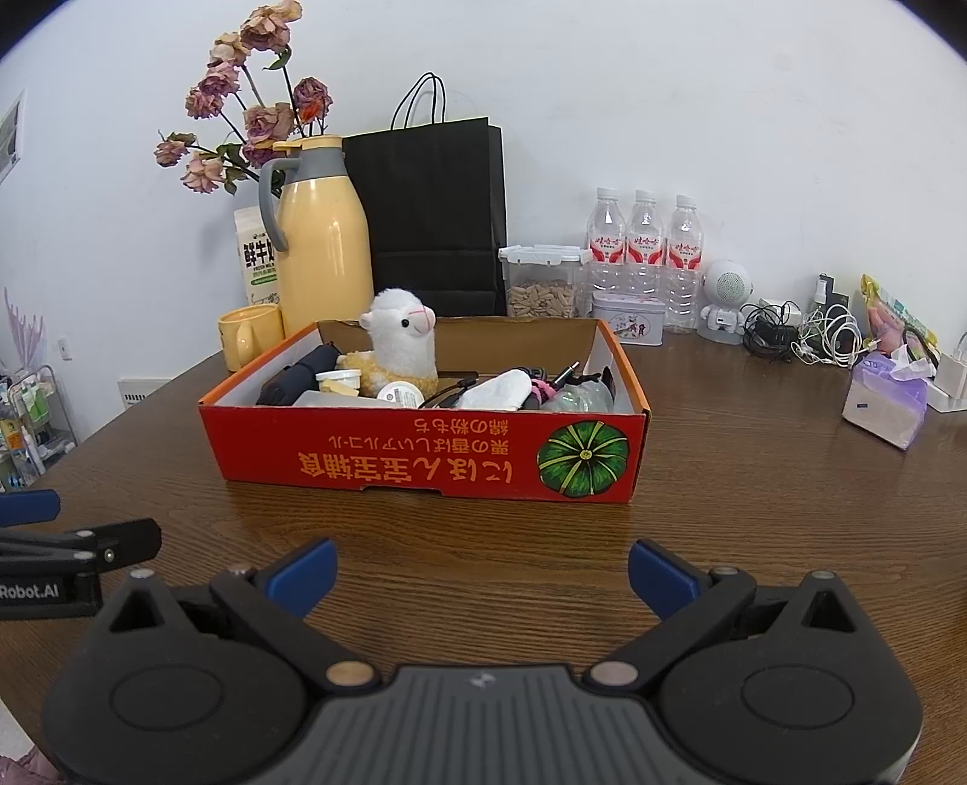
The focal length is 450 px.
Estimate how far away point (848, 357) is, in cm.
55.0
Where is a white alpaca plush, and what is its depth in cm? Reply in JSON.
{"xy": [397, 322], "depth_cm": 35.4}
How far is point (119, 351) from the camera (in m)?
1.011
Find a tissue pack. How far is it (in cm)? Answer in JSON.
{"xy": [871, 399], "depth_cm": 36.0}
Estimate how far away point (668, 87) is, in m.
0.513
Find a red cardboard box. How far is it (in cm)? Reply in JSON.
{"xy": [552, 456], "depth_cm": 28.1}
